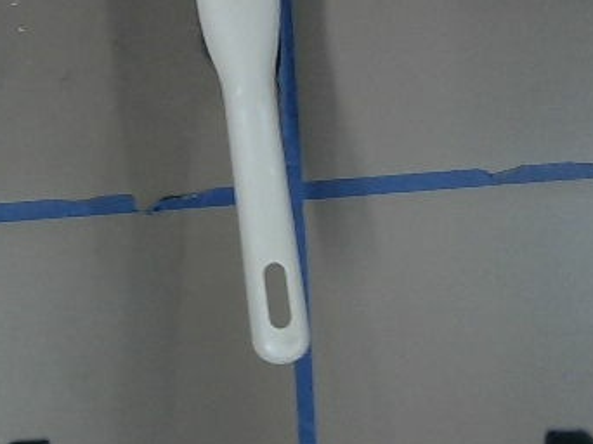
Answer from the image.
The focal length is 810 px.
In this image, the depth of the spot at pixel 581,240 is roughly 46.4 cm.
The actual distance between the spot at pixel 422,335 and the spot at pixel 553,165 is close to 11.8 cm.
Going straight from the spot at pixel 207,339 to the spot at pixel 32,262 covers 10.1 cm.
Measured from the camera, the spot at pixel 174,332 is 43.0 cm away.
The spot at pixel 553,165 sits 45.3 cm from the camera.
